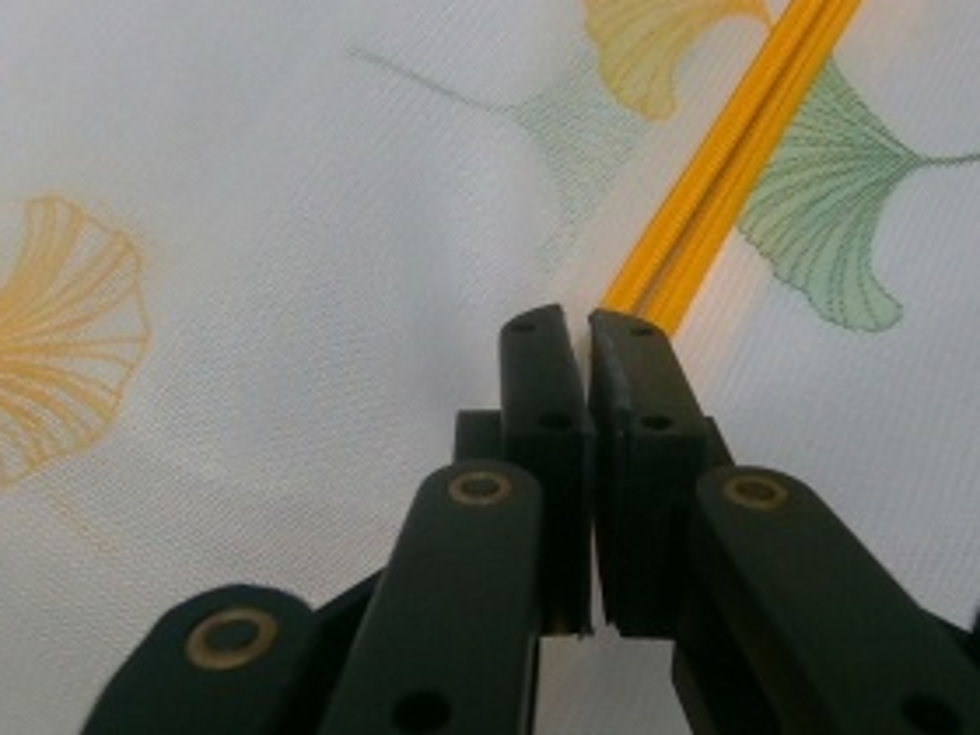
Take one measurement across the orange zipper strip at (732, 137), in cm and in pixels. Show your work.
True size ≈ 1.1 cm
Edges: (712, 126), (769, 160)
Size in pixels = √((769 - 712)² + (160 - 126)²) = 66 px
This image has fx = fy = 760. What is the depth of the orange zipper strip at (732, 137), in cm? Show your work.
Distance from the camera = focal length · true size / size in pixels = 760 · 1.1 / 66 = 12.7 cm
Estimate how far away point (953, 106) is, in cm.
13.1
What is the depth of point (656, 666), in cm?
10.7
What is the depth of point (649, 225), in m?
0.129
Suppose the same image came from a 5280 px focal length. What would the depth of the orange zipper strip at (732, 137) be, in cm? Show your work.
Distance from the camera = focal length · true size / size in pixels = 5280 · 1.1 / 66 = 88.0 cm
